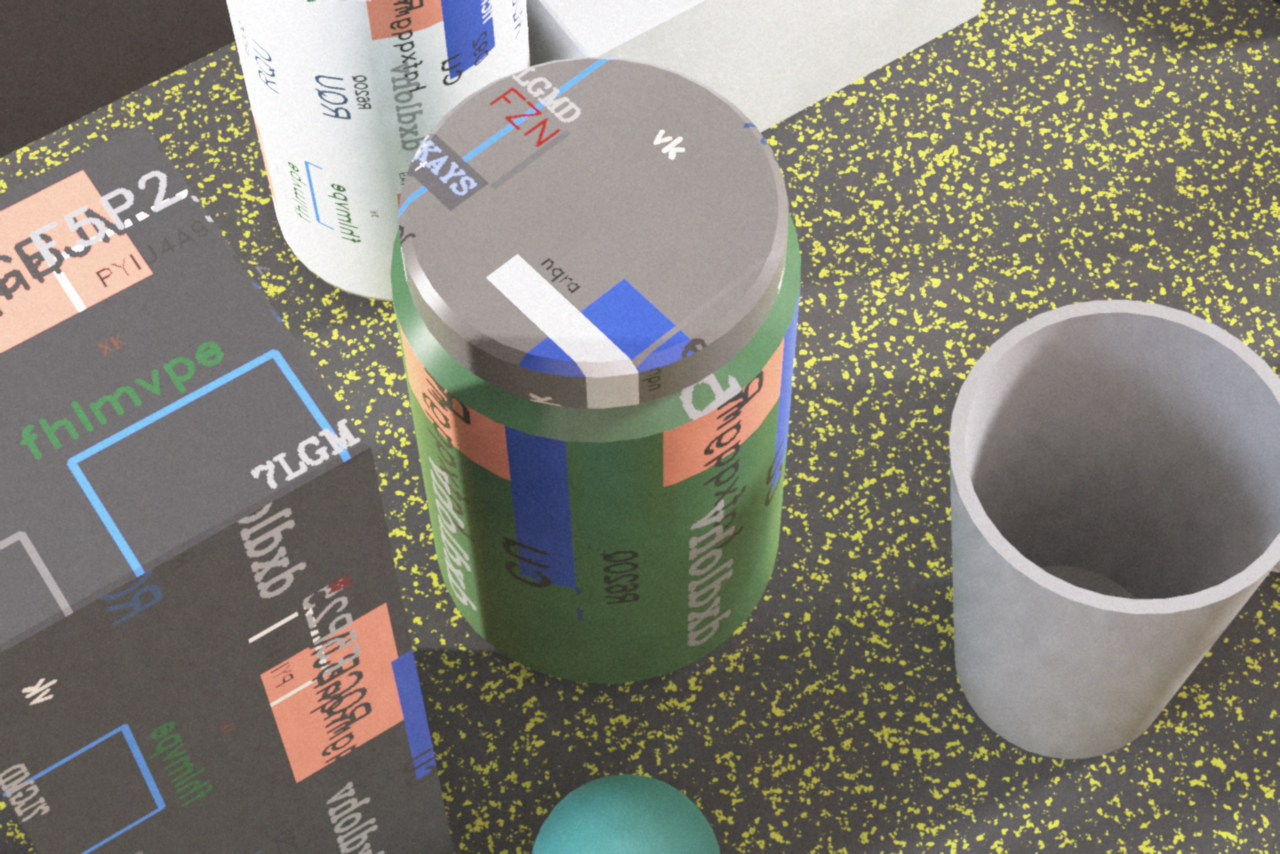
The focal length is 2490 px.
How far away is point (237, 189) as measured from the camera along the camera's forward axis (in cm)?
63.2

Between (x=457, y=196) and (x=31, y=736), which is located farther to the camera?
(x=457, y=196)

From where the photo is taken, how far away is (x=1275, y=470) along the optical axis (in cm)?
49.3

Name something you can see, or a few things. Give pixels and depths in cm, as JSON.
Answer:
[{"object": "jar", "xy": [599, 362], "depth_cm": 44.7}]

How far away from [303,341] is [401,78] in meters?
0.096

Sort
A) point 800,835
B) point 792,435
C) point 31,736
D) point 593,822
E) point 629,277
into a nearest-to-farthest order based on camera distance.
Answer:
point 31,736, point 629,277, point 593,822, point 800,835, point 792,435

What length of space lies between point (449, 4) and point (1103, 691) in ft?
0.645

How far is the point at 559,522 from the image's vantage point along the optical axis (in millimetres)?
491

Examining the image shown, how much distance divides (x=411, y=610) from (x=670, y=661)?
0.208 feet

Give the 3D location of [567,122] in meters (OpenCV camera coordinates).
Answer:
(-0.014, -0.058, 0.474)

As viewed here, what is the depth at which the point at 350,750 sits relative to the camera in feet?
1.461

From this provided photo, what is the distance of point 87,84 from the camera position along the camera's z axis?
1183mm

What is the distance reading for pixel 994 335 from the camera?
1.994ft

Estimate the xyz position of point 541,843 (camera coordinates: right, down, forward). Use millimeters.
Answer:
(-20, 86, 512)

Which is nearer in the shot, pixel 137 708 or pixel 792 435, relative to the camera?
pixel 137 708

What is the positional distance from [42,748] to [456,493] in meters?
0.141

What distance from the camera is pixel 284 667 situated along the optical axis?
1.331 ft

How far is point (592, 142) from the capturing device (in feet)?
1.549
